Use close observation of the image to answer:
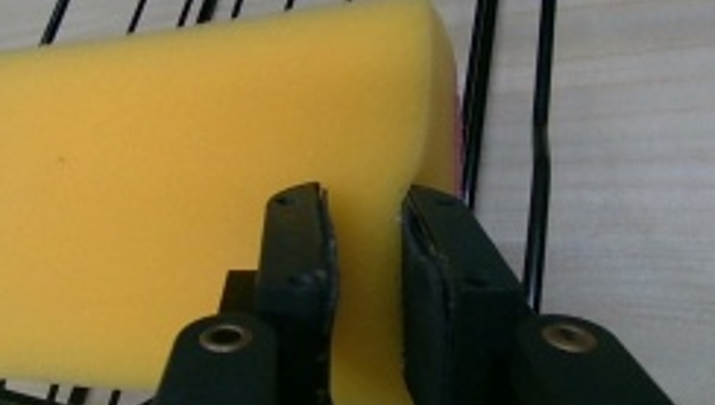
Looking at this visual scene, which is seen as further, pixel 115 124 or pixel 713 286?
pixel 713 286

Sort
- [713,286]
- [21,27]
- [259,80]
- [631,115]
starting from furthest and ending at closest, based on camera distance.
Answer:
1. [21,27]
2. [631,115]
3. [713,286]
4. [259,80]

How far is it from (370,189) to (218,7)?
160 mm

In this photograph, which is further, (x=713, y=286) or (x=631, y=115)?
(x=631, y=115)

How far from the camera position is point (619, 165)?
0.572 feet

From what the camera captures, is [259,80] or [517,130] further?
[517,130]

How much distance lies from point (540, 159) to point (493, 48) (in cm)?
4.2

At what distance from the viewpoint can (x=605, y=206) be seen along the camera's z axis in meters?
0.171

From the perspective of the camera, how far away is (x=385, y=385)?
9.8 centimetres

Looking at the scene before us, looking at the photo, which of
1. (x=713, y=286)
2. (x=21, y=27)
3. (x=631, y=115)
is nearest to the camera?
(x=713, y=286)

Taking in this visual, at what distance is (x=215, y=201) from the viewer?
0.119 meters

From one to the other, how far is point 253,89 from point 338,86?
0.018 metres

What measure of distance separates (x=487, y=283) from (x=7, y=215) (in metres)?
0.112

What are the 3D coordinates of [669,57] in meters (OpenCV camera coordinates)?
(0.086, -0.040, 0.184)

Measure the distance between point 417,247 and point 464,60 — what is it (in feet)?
0.411

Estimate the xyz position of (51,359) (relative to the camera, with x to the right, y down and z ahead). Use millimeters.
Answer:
(-62, 32, 123)

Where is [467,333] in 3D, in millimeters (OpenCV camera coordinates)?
(13, 15, 76)

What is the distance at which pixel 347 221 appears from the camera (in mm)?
109

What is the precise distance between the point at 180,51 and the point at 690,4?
0.479 ft

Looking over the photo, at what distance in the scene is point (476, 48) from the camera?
19.9 cm

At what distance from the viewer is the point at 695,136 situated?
0.173m

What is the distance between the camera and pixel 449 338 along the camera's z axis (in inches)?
2.99

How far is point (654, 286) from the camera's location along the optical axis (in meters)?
0.159
